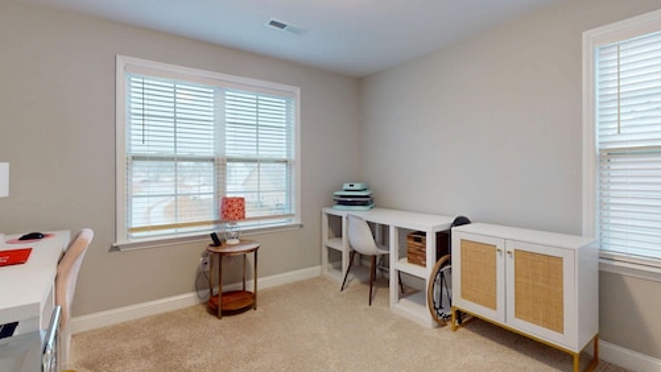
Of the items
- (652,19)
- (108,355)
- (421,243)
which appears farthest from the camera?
(421,243)

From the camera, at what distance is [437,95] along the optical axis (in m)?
3.06

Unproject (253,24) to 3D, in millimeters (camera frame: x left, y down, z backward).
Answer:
(624, -1321, -2552)

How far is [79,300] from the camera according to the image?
2512mm

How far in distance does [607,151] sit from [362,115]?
8.23 ft

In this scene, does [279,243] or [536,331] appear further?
[279,243]

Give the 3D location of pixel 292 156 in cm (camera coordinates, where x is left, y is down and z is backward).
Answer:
(43, -34, -356)

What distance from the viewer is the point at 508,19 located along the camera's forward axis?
2.42 metres

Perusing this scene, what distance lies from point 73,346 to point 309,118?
9.17ft

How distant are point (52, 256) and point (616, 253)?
3290mm

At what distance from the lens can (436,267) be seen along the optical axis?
8.46ft

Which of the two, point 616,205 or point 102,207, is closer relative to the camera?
point 616,205

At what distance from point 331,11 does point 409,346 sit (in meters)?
2.50

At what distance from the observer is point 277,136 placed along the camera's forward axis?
349 centimetres

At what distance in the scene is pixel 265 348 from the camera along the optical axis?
227 centimetres

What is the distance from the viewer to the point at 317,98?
3.69 meters

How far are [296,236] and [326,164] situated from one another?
915mm

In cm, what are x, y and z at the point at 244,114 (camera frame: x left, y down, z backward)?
(88, -74, -325)

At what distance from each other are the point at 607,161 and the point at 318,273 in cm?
285

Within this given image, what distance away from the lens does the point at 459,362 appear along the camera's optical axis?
6.89 feet

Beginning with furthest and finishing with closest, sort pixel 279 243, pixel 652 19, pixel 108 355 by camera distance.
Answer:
1. pixel 279 243
2. pixel 108 355
3. pixel 652 19

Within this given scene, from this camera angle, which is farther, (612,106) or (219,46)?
(219,46)

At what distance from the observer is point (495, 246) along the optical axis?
221cm
